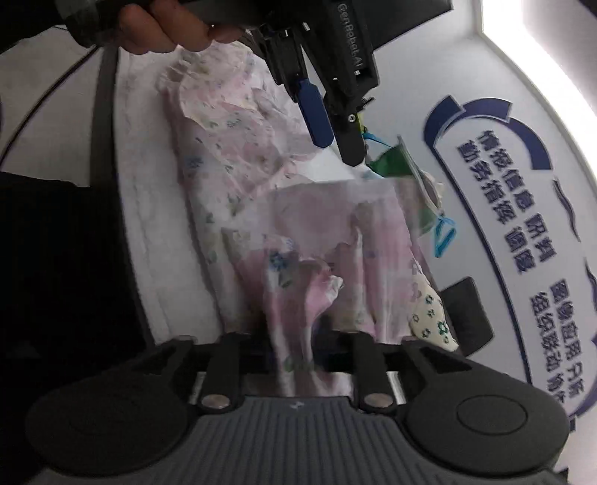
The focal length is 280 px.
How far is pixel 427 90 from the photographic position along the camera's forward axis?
237.3 cm

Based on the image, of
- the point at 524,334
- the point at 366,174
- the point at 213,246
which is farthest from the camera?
the point at 524,334

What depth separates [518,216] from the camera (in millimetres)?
2033

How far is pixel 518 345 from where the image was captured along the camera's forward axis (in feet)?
6.57

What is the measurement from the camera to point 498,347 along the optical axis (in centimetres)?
211.5

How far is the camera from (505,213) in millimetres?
2108

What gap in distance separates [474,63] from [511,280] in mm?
2344

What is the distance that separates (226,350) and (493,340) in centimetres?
293.4

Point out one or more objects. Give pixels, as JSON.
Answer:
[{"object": "thin pink floral cotton garment", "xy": [299, 299]}]

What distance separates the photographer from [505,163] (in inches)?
81.18

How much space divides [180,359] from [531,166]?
308.1 cm

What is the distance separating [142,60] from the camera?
166 millimetres

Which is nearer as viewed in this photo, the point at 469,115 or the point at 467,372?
the point at 467,372

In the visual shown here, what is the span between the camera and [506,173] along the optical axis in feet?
6.78

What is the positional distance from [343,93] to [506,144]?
294.1 cm

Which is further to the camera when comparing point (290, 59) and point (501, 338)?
point (501, 338)

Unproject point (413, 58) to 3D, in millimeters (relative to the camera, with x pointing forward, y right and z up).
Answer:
(2309, 1257, 2142)

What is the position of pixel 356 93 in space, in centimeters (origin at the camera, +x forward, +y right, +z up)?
(13.9, 3.3, 9.2)
